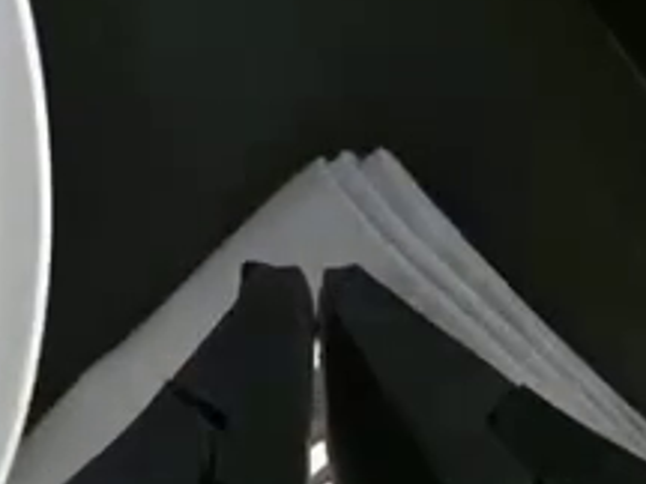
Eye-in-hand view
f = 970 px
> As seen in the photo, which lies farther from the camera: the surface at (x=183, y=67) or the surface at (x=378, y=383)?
My answer is the surface at (x=183, y=67).
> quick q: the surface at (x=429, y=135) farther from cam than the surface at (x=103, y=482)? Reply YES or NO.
YES
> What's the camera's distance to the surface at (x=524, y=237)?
It's 16.4 centimetres away.
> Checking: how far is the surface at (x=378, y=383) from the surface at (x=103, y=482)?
My estimate is 2.6 centimetres.
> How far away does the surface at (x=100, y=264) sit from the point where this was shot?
Around 17.4 centimetres.
